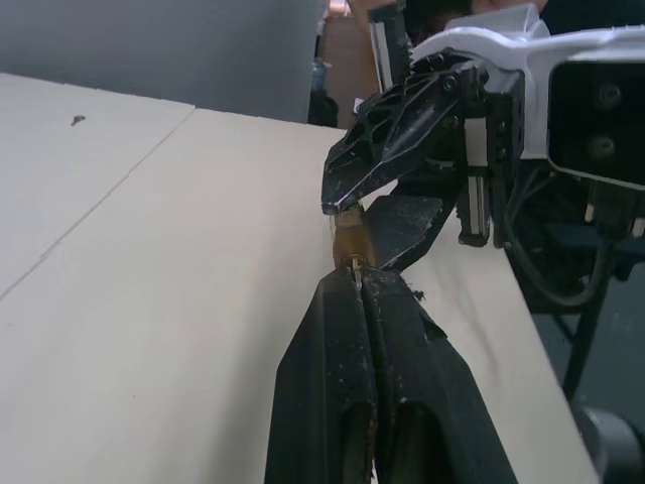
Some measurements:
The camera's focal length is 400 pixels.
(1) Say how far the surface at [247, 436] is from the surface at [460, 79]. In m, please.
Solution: My estimate is 0.199 m.
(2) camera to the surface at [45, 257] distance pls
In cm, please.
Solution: Maybe 29.6 cm.
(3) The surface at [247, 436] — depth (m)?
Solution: Roughly 0.214 m.
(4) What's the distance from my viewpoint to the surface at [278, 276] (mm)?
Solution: I'd say 311 mm.
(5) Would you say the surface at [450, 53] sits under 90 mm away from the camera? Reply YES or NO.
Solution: NO.
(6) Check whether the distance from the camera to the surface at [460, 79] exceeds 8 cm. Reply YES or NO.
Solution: YES.
